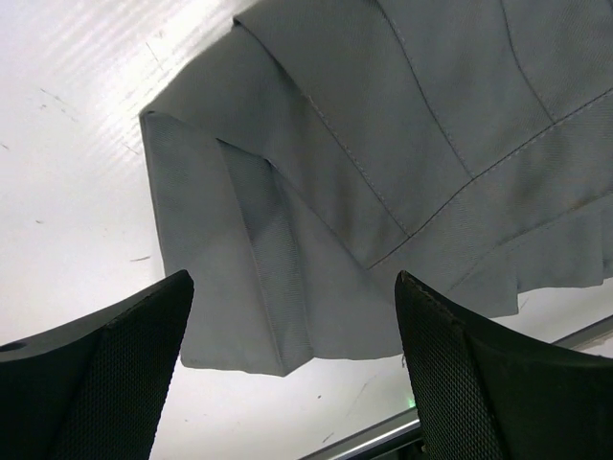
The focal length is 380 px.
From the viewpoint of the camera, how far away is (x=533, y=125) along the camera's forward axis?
0.180m

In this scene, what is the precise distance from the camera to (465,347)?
8.2 cm

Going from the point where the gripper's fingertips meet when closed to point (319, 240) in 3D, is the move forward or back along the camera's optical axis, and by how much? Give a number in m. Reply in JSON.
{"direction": "forward", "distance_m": 0.062}

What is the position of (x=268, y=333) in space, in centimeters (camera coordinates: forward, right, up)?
(24.9, -2.5, -6.6)

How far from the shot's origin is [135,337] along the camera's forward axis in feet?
0.329

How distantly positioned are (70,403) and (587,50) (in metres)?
0.224

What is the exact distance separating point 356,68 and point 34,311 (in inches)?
9.76

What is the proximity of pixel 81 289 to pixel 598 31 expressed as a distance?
30.3 centimetres

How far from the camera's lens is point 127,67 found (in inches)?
6.83

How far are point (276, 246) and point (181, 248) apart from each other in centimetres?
5.5

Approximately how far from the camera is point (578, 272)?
234 mm

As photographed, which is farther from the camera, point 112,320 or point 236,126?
point 236,126

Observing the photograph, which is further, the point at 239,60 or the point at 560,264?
the point at 560,264

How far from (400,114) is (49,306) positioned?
0.800ft

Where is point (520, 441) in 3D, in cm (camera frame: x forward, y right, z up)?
(6.5, 3.8, -3.6)

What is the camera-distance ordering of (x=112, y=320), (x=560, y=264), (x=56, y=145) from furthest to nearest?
(x=560, y=264) → (x=56, y=145) → (x=112, y=320)

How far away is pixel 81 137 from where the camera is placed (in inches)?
7.42

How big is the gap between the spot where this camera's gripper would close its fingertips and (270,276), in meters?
0.079

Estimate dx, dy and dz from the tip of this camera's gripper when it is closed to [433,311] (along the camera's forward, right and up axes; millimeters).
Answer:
(-47, 41, -5)

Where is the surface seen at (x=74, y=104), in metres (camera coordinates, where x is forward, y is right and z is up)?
(0.180, -0.113, 0.062)

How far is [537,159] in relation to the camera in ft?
0.619

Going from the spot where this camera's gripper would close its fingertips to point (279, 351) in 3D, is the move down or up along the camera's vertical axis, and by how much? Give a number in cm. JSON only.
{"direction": "down", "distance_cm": 6.1}

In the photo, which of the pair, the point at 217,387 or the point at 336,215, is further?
the point at 217,387

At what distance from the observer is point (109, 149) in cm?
19.2

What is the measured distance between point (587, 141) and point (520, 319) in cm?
14.6

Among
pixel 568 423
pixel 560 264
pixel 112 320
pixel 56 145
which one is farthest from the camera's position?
pixel 560 264

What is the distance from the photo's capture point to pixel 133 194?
0.206 metres
